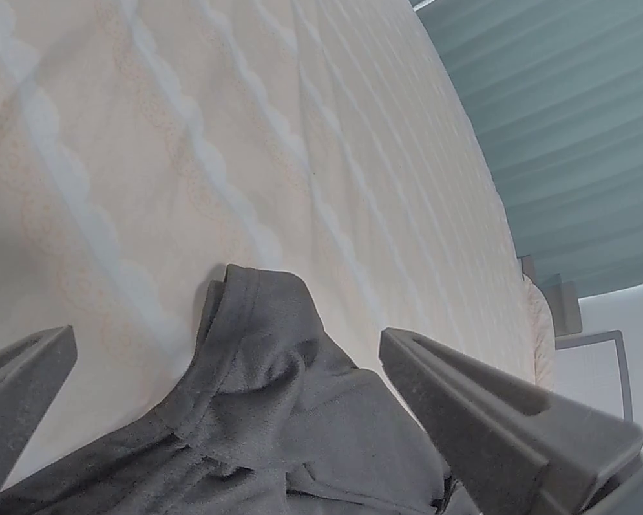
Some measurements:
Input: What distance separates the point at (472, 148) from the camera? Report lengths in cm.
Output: It's 102.6 centimetres away.
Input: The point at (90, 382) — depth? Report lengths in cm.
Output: The camera is 11.2 centimetres from the point at (90, 382).
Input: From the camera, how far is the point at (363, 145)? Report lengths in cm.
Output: It's 34.2 centimetres away.
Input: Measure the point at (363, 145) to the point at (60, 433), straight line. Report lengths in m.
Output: 0.336 metres
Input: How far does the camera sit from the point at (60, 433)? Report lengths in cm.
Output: Somewhere near 9.9 centimetres.
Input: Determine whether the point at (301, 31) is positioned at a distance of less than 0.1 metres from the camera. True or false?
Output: false
